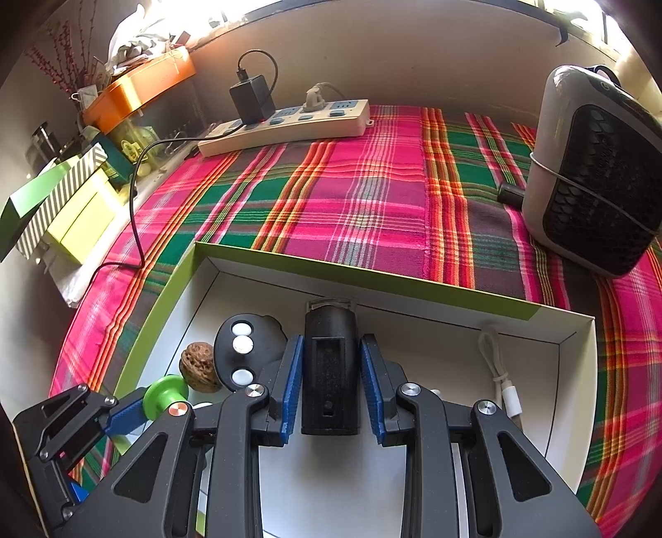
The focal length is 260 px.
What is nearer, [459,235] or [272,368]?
[272,368]

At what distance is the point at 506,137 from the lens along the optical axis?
0.228m

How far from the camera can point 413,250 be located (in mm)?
159

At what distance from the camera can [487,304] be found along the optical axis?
9.9cm

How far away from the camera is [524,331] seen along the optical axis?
0.102 meters

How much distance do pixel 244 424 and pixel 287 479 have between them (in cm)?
6.8

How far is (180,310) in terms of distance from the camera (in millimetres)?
150

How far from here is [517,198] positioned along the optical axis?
0.520 ft

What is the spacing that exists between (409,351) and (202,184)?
0.983 ft

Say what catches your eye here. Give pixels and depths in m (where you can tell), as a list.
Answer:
- plaid cloth [364,199]: 0.193 m
- black charger [252,100]: 0.265 m
- white cable [497,364]

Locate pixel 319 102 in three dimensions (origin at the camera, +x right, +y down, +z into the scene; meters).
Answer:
(-0.012, -0.228, 0.275)

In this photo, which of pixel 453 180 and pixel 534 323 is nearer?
pixel 534 323

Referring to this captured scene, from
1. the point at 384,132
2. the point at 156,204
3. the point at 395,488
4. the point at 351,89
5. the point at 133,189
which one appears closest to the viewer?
the point at 395,488

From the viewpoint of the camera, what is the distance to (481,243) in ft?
0.495

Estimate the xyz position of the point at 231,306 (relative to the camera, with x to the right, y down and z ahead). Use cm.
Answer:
(-6.5, 1.9, 16.1)

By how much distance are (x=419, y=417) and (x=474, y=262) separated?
0.116m

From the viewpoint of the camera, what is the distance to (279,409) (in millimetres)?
72
